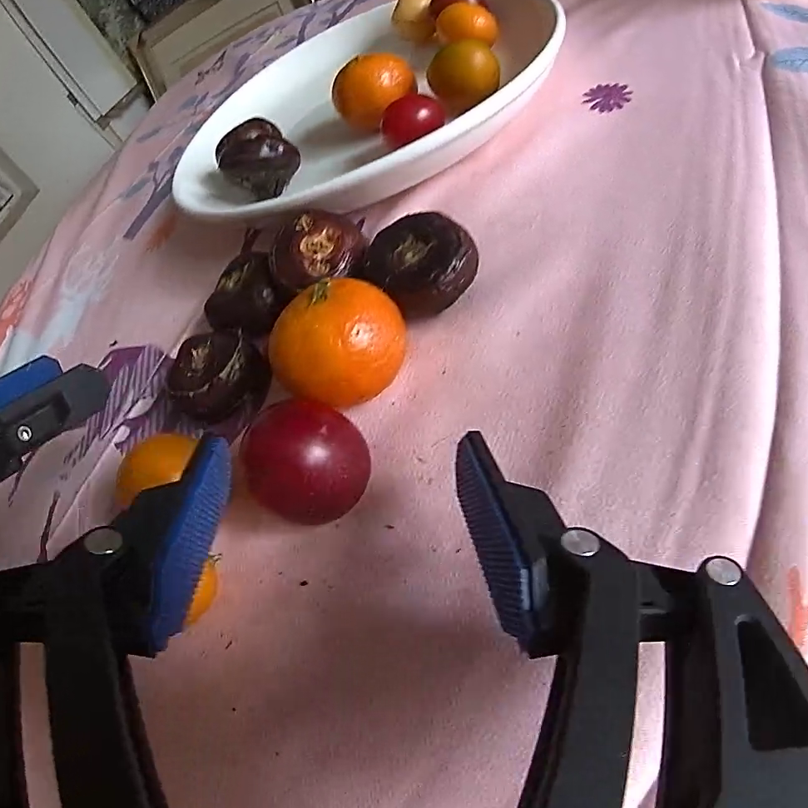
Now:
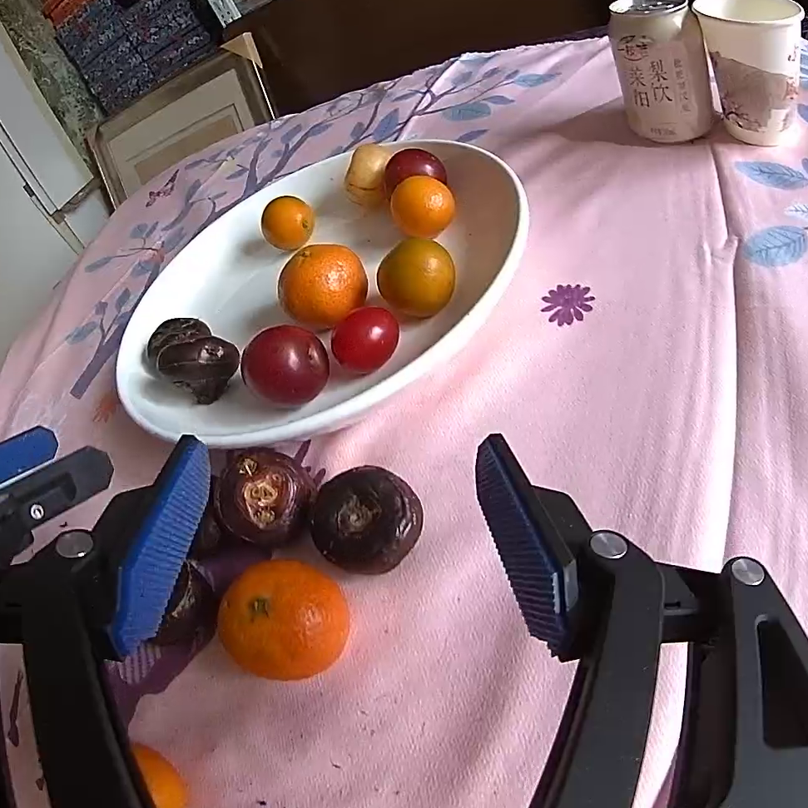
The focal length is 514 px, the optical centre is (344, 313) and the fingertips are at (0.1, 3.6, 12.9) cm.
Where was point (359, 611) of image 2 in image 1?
[414, 353]
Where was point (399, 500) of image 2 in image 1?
[455, 234]
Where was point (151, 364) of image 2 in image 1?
[213, 160]
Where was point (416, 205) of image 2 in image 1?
[460, 24]
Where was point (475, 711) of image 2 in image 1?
[543, 443]
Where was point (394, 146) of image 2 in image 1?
out of view
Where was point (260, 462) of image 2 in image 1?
[316, 218]
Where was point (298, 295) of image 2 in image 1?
[352, 90]
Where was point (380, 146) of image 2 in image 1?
out of view
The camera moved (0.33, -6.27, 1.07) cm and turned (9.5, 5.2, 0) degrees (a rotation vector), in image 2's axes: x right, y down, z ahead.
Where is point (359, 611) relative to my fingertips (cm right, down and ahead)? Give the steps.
In image 1: (414, 353)
Lens distortion: too large to triangulate
Depth by eye ~ 16.1 cm
Right of the camera ~ 0.5 cm
Down from the camera ~ 10.6 cm
Offset = (right, down, depth) - fingertips = (0.5, 10.6, 16.1) - (0.1, 3.6, 12.9) = (0.4, 7.0, 3.2) cm
Would closing now pinch that exact spot? no
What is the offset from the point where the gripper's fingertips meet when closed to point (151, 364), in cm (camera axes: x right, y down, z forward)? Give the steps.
In image 1: (213, 160)
Lens distortion: too large to triangulate
Depth by eye ~ 30.1 cm
Right of the camera ~ -11.9 cm
Down from the camera ~ 3.1 cm
Offset = (right, down, depth) - fingertips = (-11.9, 3.1, 30.1) - (0.1, 3.6, 12.9) = (-12.0, -0.5, 17.2) cm
Would closing now pinch that exact spot? no
